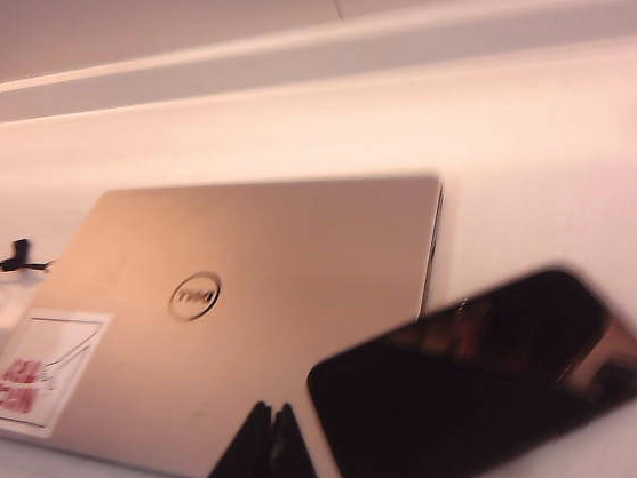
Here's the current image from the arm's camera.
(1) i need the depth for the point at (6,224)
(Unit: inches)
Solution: About 22.3 inches.
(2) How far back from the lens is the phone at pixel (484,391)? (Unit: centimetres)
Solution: About 26.2 centimetres.
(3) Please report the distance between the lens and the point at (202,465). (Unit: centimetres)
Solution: About 28.7 centimetres.
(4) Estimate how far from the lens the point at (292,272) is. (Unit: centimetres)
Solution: About 35.1 centimetres.
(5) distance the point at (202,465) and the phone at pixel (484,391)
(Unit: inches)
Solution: About 6.1 inches.
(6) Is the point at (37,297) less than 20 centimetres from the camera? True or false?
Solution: False.
